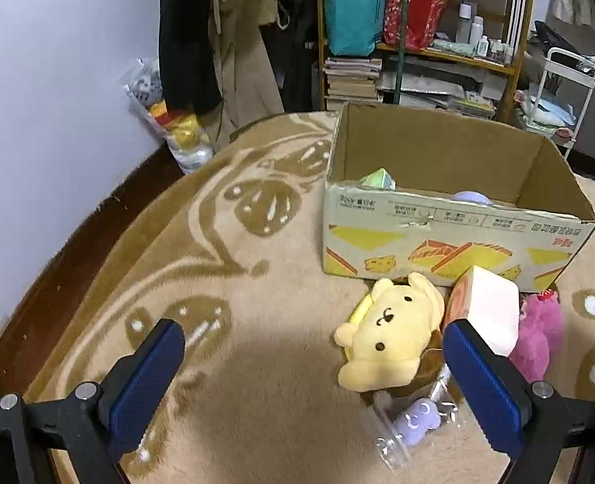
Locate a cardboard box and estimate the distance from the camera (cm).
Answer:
[448,235], 22.9 cm

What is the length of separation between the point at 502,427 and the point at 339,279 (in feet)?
0.792

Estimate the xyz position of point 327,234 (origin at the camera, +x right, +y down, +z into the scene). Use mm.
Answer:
(24, -6, 257)

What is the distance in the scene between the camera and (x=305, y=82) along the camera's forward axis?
1.059 metres

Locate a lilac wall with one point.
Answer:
(8,100)

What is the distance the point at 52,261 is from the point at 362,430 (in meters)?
1.068

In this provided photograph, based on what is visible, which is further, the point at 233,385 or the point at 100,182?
the point at 100,182

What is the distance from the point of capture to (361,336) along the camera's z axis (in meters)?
0.225

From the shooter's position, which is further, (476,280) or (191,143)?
(191,143)

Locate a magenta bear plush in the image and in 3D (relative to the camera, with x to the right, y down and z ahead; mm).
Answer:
(537, 334), at (198, 79, 204)

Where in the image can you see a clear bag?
(415, 417)

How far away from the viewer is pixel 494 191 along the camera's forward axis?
34.2cm

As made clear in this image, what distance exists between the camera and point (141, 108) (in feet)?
2.983

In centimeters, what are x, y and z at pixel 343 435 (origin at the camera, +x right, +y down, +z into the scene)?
(3.3, 14.7, 20.9)

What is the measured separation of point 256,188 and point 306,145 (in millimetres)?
121

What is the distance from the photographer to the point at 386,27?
0.822 meters

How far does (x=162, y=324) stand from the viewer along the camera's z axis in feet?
0.331

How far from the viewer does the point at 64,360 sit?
266 mm

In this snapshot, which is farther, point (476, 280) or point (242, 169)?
point (242, 169)

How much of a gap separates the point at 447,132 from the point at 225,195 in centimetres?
28.6

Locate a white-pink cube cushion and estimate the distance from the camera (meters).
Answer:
[487, 308], 0.211 meters

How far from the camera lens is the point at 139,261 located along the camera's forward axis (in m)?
0.362

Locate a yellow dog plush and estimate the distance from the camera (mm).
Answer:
(389, 334), 218 mm
